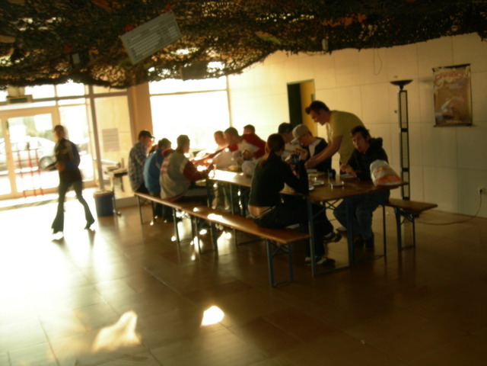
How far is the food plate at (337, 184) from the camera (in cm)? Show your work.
Opposite edges: (329, 185), (344, 183)
True span ≈ 15.1 cm
Apparent span = √((344 − 329)² + (185 − 183)²) = 15 px
Focal length ≈ 510 px
Distance from the camera = focal length × true span / apparent span = 510 × 15.1 / 15 = 513.4 cm
